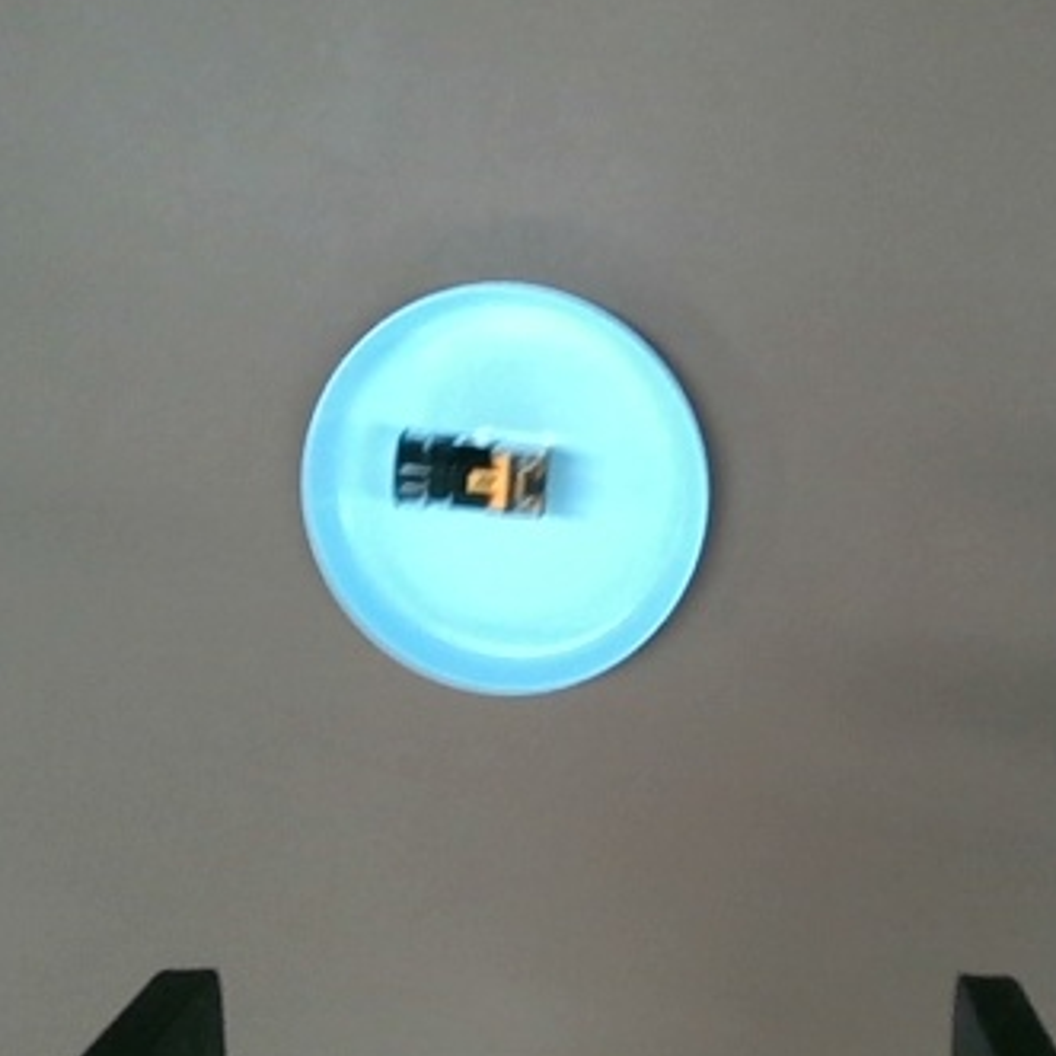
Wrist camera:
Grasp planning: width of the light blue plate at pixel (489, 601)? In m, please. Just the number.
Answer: 0.185
